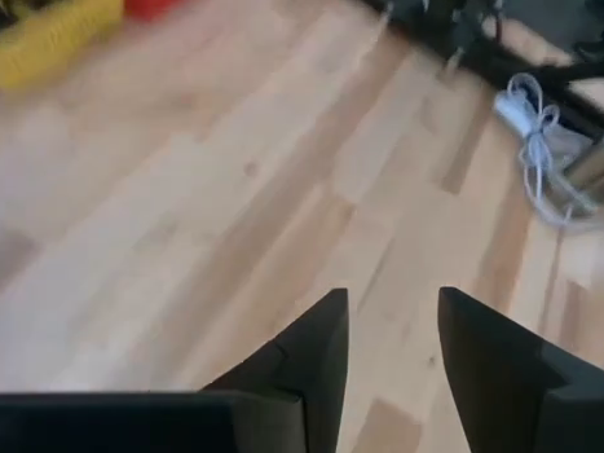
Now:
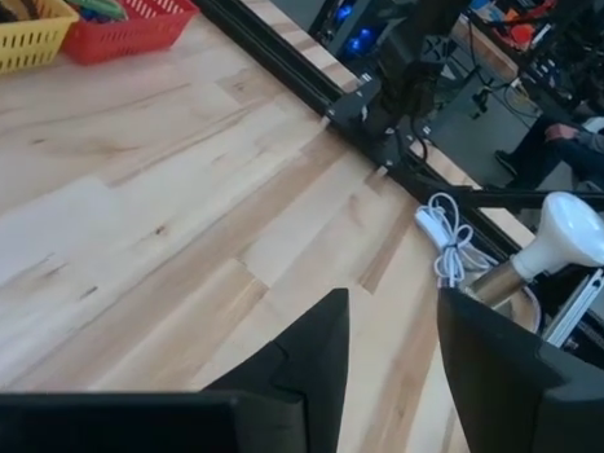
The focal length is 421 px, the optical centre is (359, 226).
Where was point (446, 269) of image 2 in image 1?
[532, 158]
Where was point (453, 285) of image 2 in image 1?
[540, 174]
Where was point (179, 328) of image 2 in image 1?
[285, 253]
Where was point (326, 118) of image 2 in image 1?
[386, 15]
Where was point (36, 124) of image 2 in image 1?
[125, 90]
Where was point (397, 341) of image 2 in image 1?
[486, 238]
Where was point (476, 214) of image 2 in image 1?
[564, 89]
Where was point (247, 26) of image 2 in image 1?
out of view
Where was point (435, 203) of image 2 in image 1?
[515, 86]
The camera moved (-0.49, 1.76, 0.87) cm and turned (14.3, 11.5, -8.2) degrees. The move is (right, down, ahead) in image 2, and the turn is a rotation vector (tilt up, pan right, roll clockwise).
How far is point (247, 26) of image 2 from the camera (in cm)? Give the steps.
In image 1: out of view, so can't triangulate
Estimated depth: about 62.8 cm
